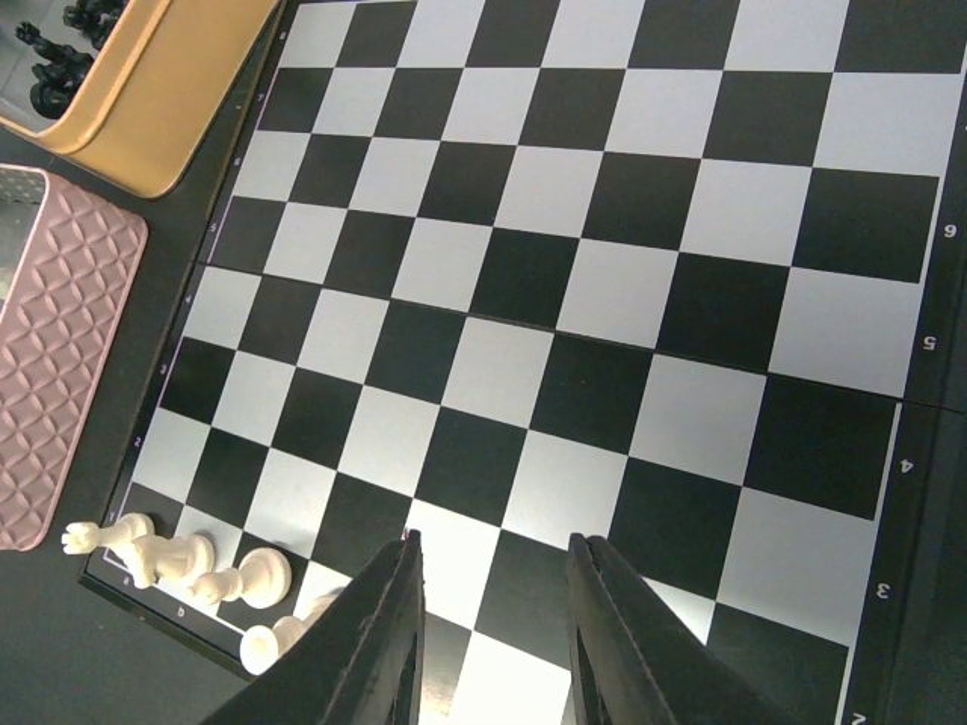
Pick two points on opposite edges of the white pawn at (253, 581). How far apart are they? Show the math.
Physical size ~ 2.9 cm
Endpoints: (206, 605), (289, 564)
Size in the image = sqrt((289 - 206)**2 + (605 - 564)**2) = 93 px
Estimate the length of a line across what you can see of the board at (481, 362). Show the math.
Physical size ~ 27.5 cm
Endpoints: (159, 362), (945, 362)
Size in the image = 945 - 159 = 786 px
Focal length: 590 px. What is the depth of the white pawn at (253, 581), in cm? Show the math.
Distance from the camera = focal length * physical size / size in the image = 590 * 2.9 / 93 = 18.4 cm
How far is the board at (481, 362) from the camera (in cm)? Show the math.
Distance from the camera = focal length * physical size / size in the image = 590 * 27.5 / 786 = 20.6 cm
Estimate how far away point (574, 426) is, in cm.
18.1
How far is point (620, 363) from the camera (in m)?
0.180
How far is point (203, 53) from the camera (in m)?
0.278
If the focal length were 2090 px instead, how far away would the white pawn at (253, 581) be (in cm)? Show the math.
Distance from the camera = focal length * physical size / size in the image = 2090 * 2.9 / 93 = 65.2 cm
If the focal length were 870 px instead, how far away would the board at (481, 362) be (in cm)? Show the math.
Distance from the camera = focal length * physical size / size in the image = 870 * 27.5 / 786 = 30.4 cm
